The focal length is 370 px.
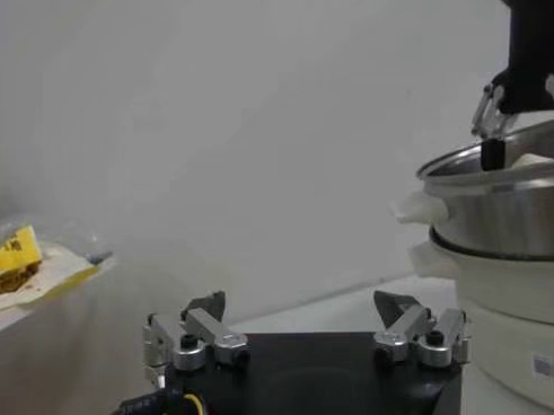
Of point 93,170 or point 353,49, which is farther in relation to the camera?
point 93,170

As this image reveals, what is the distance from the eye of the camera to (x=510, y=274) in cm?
29.7

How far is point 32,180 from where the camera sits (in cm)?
72.5

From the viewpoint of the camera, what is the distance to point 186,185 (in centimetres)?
70.5

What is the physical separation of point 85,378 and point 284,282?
0.49m

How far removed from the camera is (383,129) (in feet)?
2.16

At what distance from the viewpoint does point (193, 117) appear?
26.85 inches

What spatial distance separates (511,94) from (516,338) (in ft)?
0.72

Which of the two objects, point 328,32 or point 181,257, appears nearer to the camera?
point 328,32

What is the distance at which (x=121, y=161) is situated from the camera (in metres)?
0.71

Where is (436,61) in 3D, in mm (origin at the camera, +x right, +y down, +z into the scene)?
(273, -251, 632)

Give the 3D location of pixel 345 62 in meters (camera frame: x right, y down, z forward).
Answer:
(0.120, -0.252, 0.645)

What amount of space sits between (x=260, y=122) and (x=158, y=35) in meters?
0.24

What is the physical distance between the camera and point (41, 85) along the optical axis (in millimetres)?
693

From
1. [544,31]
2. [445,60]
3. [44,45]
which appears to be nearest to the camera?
[544,31]

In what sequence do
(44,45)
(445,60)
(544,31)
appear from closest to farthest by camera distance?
(544,31) → (445,60) → (44,45)

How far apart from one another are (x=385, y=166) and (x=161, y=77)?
43.6cm

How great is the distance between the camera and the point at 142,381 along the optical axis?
2.568 ft

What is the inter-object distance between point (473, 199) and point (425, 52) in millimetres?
426

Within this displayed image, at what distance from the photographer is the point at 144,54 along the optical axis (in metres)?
0.67

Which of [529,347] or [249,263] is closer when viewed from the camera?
[529,347]

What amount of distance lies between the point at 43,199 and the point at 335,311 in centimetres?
60.2

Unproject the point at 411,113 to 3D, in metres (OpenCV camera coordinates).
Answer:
(0.236, -0.165, 0.649)
